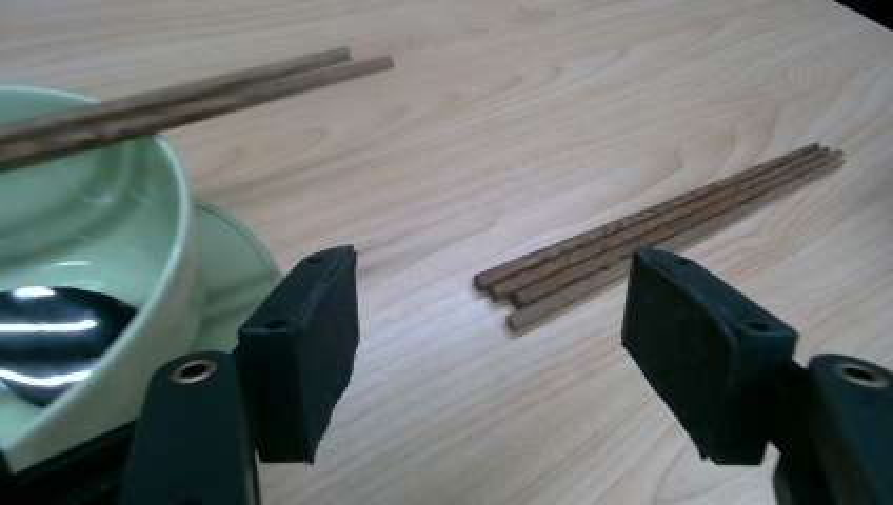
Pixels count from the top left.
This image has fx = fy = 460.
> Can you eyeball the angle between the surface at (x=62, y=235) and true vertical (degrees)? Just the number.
28
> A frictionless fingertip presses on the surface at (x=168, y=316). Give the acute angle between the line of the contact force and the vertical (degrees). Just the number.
83
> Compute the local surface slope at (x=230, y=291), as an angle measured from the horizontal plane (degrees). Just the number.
1
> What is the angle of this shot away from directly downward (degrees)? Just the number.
36
